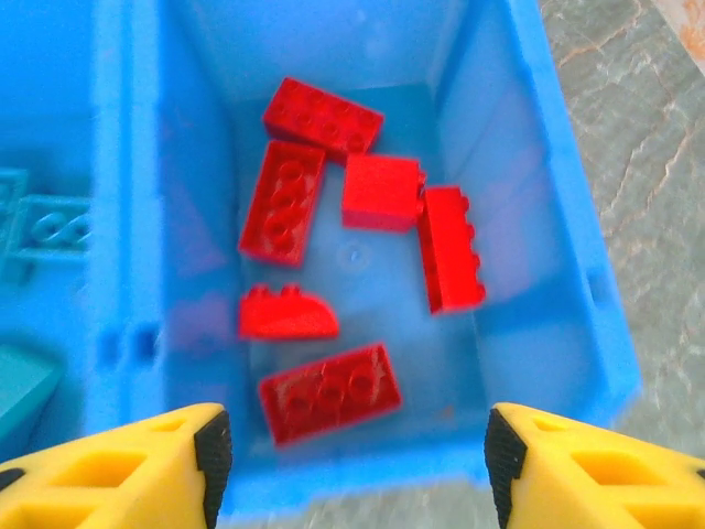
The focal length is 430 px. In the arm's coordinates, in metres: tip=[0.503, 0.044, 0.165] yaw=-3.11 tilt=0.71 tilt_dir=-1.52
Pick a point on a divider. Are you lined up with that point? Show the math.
Divider: pixel (121, 222)
Spot straight below the gripper: (361, 397)
Offset right in the picture ≈ -0.076 m
Offset up in the picture ≈ 0.057 m
Picture right, in the arm's axes = (cos(yaw), sin(yaw)) = (cos(-3.11), sin(-3.11)) = (-1.000, -0.032)
Picture up, in the arm's axes = (-sin(yaw), cos(yaw)) = (0.032, -1.000)
Move = offset right × picture right + offset up × picture up = -0.076 × (-1.000, -0.032) + 0.057 × (0.032, -1.000) = (0.078, -0.055) m
Target = tip + move = (0.503, 0.044) + (0.078, -0.055) = (0.581, -0.011) m
Length of the move = √(0.078² + (-0.055)²) = 0.095 m
Lined up (within 0.02 m)? 0.095 ≥ 0.02, so no
